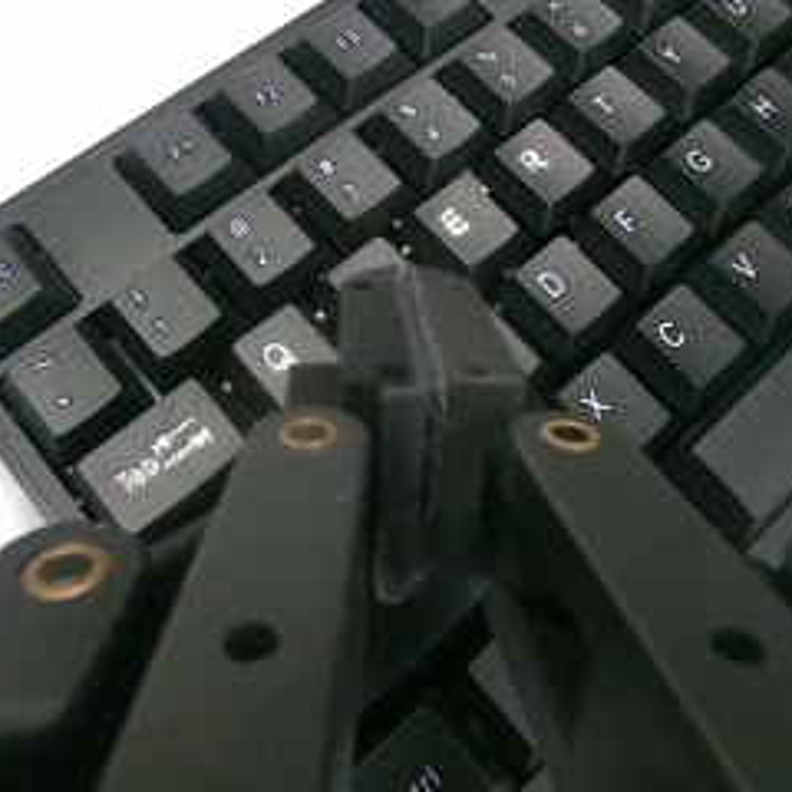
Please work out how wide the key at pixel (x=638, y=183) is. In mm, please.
Close to 16 millimetres.
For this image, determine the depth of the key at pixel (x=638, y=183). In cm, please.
Looks like 12.3 centimetres.
